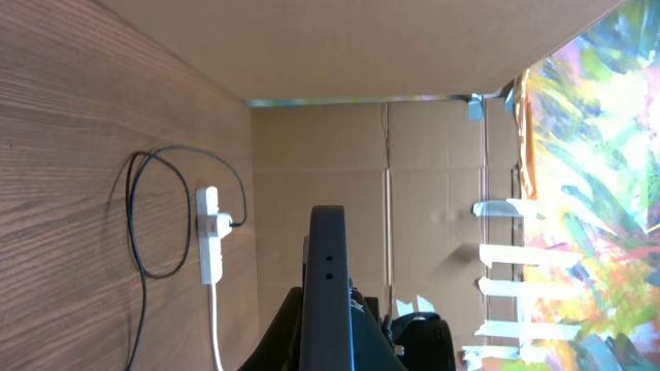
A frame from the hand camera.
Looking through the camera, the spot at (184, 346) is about 63.0 cm away.
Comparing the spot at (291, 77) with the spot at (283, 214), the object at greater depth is the spot at (283, 214).
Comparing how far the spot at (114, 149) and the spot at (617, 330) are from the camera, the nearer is the spot at (114, 149).
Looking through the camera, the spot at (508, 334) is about 106.5 cm away.
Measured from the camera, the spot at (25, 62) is 33.8 cm away.
